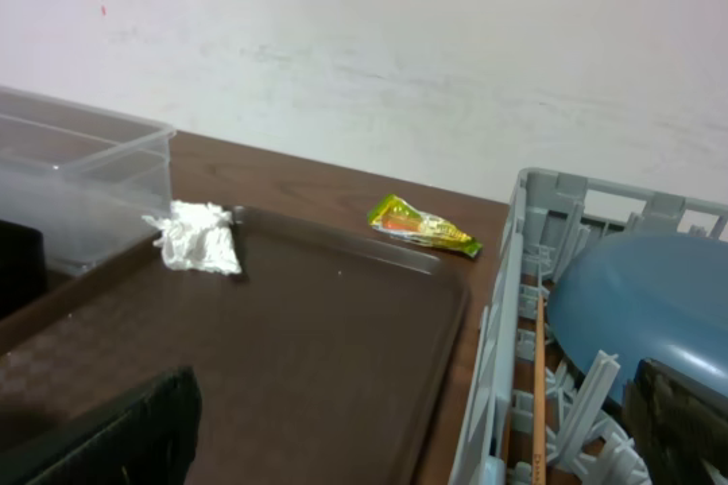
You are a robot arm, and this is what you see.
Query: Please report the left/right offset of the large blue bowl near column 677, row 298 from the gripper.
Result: 6.4 inches to the right
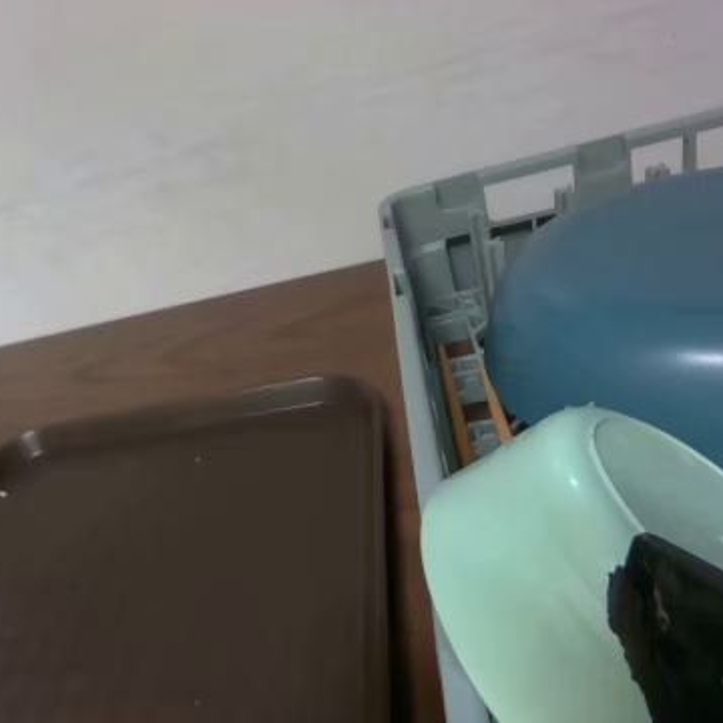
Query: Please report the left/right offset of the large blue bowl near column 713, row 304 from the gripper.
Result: 6.1 inches to the right
